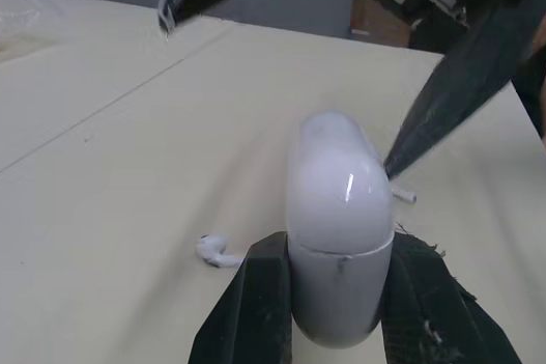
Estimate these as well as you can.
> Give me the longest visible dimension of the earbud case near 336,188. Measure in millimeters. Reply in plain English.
From one end to the other, the earbud case near 336,188 is roughly 52 millimetres.
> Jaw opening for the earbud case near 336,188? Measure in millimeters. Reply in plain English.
Measured across, the earbud case near 336,188 comes to 19 millimetres.
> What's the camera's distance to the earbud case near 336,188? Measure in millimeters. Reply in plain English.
The earbud case near 336,188 has a depth from the camera of 72 millimetres.
